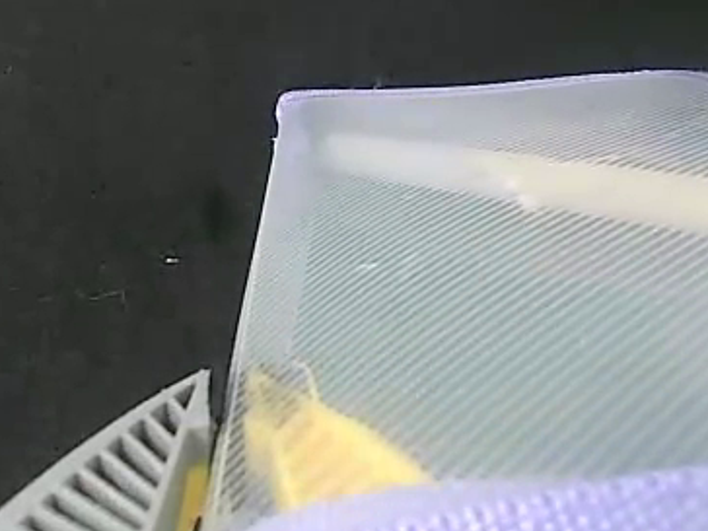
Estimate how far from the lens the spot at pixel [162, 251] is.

298 mm.

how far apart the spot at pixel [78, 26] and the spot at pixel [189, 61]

42 mm.

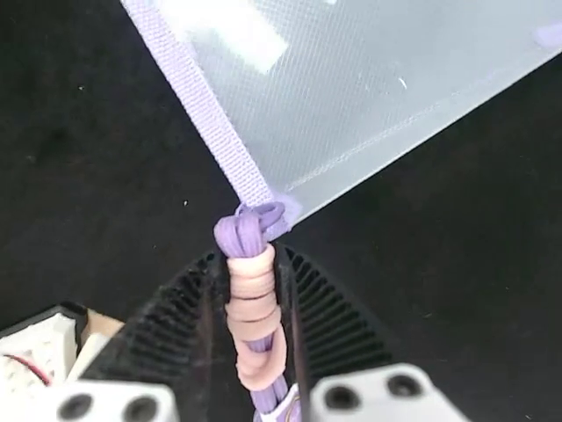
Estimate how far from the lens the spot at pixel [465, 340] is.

231 mm.

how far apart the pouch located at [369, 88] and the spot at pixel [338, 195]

52 mm.

